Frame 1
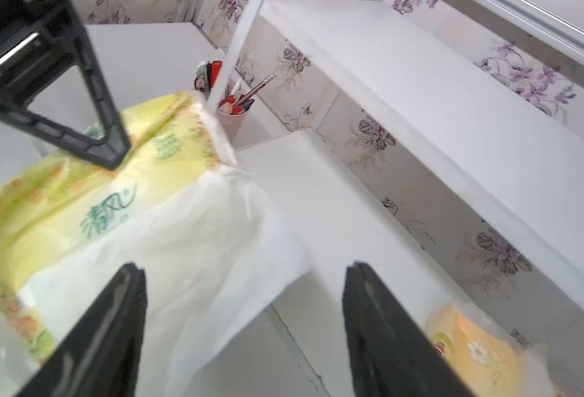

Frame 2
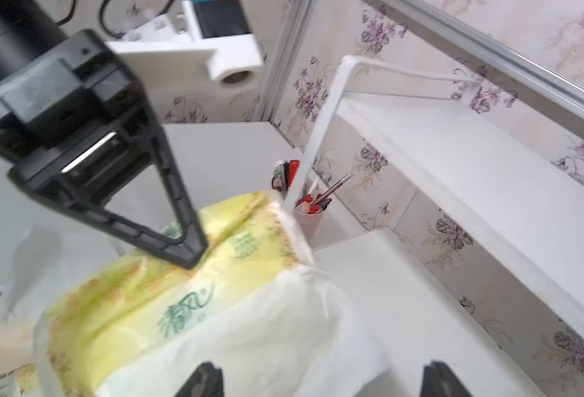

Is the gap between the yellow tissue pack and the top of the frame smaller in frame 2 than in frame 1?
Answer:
No.
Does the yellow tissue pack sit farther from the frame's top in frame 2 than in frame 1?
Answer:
Yes.
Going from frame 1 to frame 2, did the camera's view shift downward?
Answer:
No.
